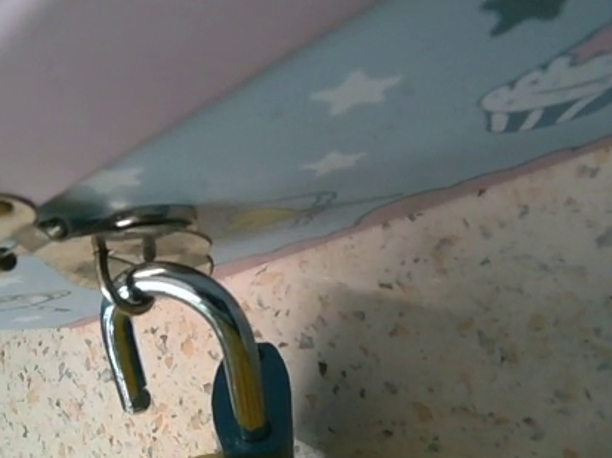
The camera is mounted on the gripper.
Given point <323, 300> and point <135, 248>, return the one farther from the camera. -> point <323, 300>
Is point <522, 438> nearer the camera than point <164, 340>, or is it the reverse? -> point <522, 438>
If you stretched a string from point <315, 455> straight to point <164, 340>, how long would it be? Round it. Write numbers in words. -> four centimetres
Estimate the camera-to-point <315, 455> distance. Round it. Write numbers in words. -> ten centimetres
